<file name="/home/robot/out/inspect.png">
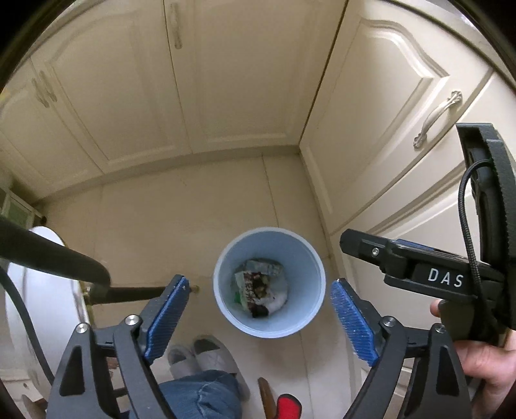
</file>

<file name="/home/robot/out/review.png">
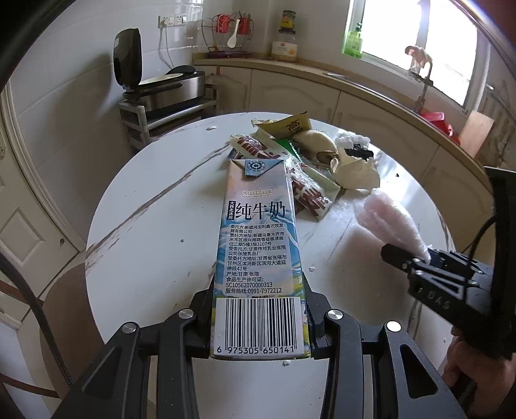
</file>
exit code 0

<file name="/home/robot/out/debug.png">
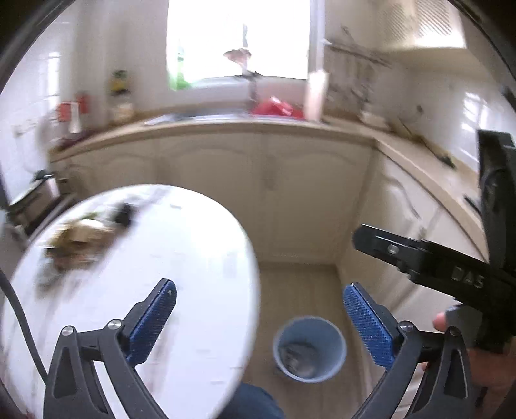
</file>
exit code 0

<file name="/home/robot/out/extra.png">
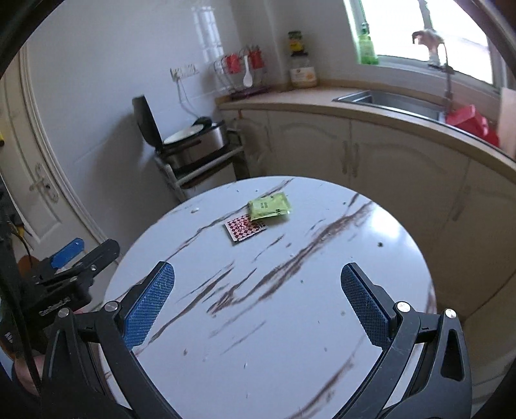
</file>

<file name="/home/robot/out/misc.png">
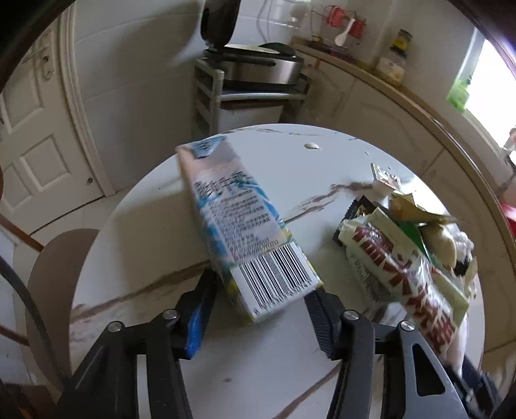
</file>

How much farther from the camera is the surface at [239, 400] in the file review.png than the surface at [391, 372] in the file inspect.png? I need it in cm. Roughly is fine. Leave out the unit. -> 8
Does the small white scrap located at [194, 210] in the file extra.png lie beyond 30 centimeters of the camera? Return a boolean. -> True
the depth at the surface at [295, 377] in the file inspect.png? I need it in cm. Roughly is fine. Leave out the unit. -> 61
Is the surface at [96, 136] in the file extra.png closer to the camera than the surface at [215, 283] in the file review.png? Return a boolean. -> False
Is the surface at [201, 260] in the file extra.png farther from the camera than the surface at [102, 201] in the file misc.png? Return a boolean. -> False
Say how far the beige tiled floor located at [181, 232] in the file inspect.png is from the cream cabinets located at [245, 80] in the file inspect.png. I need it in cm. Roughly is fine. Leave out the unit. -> 57
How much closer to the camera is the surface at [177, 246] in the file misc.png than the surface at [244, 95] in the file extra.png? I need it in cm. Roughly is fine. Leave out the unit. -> 93
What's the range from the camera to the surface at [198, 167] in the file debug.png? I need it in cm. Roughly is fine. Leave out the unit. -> 84
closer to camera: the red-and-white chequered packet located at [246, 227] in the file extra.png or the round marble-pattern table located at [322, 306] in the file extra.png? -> round marble-pattern table
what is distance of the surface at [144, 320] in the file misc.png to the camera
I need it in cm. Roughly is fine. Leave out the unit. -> 14
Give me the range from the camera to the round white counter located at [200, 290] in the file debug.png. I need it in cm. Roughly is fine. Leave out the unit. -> 26
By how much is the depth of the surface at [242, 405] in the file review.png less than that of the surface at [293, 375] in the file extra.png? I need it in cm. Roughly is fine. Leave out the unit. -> 4
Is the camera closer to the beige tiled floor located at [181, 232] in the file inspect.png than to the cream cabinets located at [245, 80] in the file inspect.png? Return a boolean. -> False
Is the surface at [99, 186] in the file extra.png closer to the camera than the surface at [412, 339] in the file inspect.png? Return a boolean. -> False
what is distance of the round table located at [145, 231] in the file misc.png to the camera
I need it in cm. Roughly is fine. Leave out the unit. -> 19
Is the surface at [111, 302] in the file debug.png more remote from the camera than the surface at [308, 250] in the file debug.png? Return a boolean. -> False
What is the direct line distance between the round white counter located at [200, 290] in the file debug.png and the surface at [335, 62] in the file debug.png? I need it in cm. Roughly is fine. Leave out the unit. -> 141
